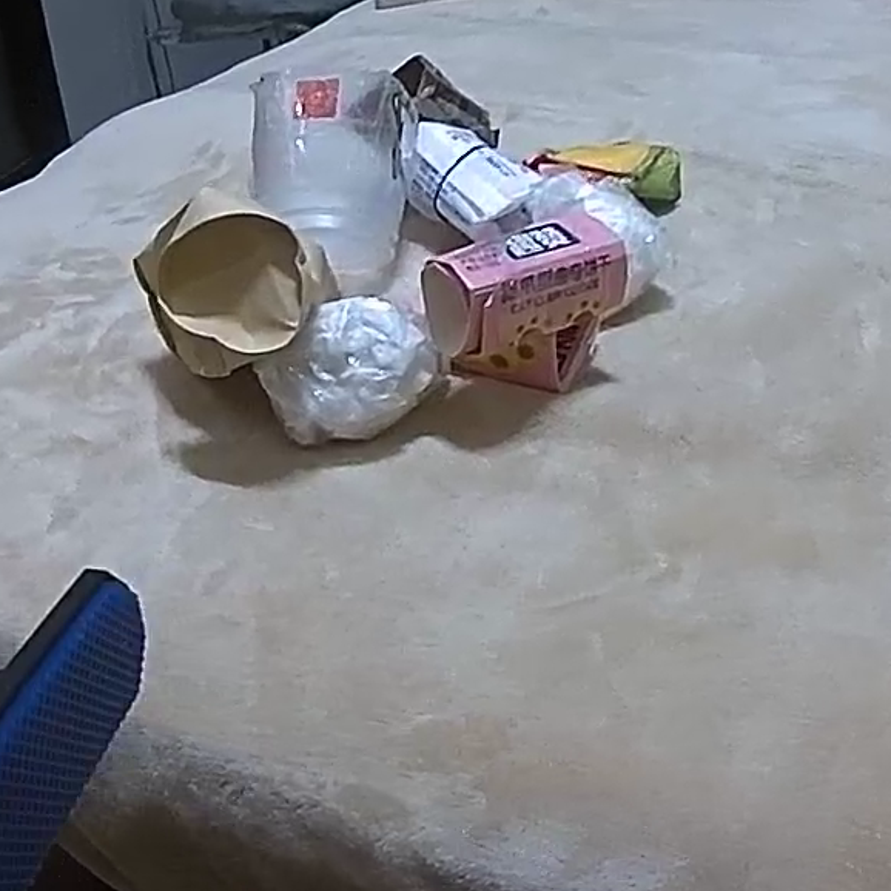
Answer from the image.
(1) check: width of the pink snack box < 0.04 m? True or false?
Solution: false
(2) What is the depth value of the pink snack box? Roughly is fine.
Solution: 0.29 m
